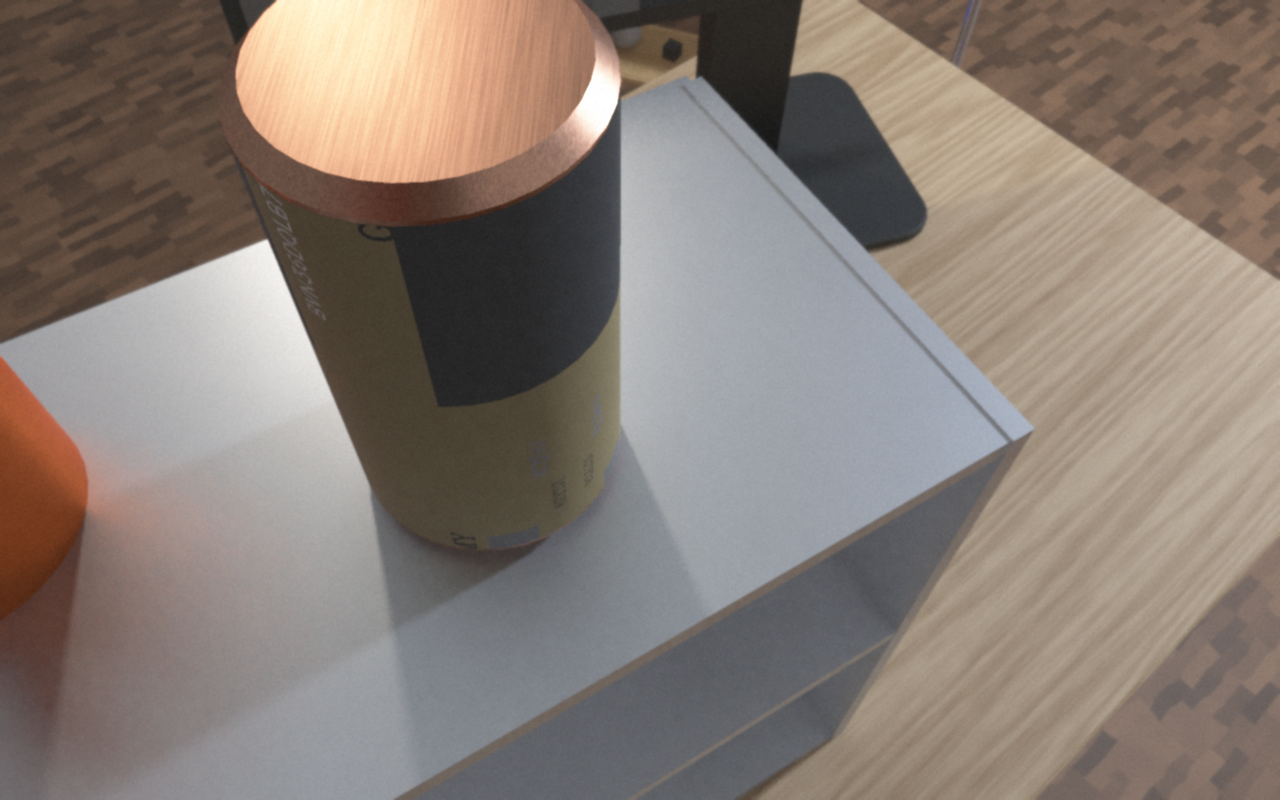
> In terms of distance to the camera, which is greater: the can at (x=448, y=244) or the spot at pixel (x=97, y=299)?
spot at pixel (x=97, y=299)
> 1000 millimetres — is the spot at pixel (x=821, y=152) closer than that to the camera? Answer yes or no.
yes
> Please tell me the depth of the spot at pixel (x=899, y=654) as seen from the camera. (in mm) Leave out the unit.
535
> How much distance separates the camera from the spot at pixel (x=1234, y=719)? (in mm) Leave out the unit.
1203
